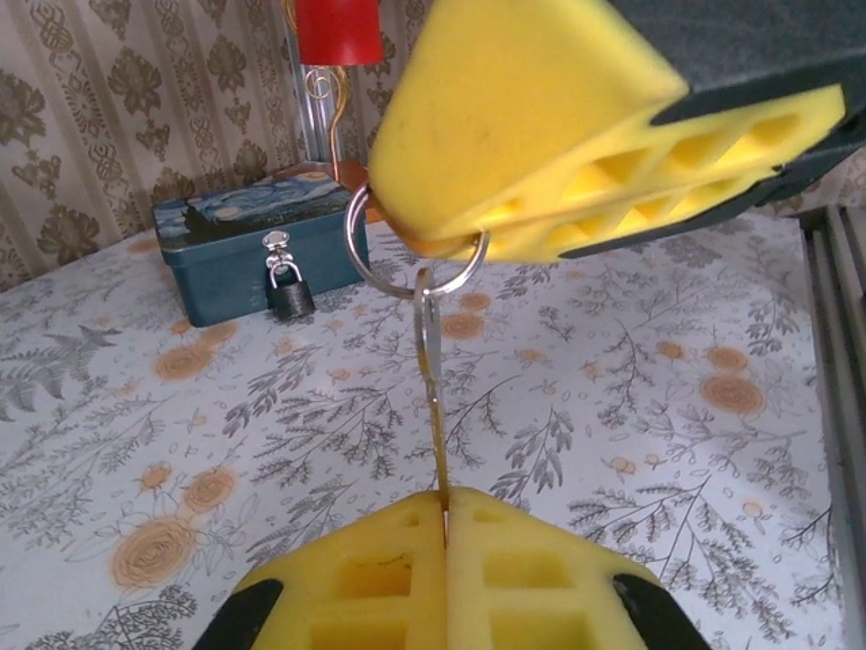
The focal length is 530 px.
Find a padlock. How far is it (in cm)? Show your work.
Position in the image: (290, 298)
Edges: (273, 263), (299, 315)
Size in the image = sqrt((299 - 273)^2 + (315 - 263)^2) = 58 px
True size ≈ 5.0 cm
Depth = focal length * true size / size in the image = 530 * 5.0 / 58 = 45.7 cm
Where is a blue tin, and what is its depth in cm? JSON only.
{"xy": [209, 233], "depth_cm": 43.2}
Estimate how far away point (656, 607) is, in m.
0.057
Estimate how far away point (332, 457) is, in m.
0.320
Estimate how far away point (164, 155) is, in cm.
66.1
